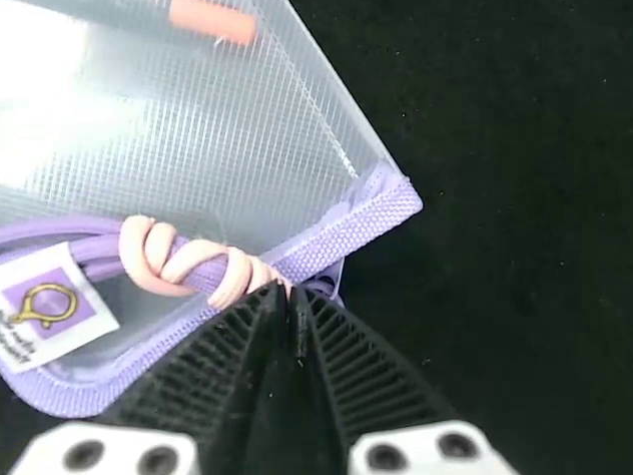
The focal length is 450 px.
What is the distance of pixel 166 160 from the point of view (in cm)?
15.7

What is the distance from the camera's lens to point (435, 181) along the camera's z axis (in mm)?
171

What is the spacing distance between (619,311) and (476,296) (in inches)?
2.37

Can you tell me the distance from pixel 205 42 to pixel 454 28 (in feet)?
0.303

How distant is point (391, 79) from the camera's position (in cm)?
16.6

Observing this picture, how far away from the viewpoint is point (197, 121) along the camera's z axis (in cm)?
15.8

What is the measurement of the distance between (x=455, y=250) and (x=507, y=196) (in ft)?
0.096

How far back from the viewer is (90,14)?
0.486ft

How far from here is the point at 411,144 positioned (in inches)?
6.61

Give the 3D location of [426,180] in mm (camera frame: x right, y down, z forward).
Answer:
(41, -21, 172)

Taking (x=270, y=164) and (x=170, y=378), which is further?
(x=270, y=164)

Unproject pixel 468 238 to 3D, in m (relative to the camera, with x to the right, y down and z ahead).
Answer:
(0.058, 0.000, 0.174)

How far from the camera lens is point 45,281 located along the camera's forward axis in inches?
4.97

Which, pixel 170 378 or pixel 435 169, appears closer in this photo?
pixel 170 378

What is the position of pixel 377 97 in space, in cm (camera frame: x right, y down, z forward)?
(2.2, -5.1, 16.6)

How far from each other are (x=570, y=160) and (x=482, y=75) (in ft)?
0.160

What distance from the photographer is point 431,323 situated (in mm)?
172

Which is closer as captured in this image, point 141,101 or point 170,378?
point 170,378

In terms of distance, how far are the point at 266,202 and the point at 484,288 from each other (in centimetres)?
8.8

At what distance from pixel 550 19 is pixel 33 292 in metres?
0.204

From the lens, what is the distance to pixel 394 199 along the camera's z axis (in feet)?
0.506
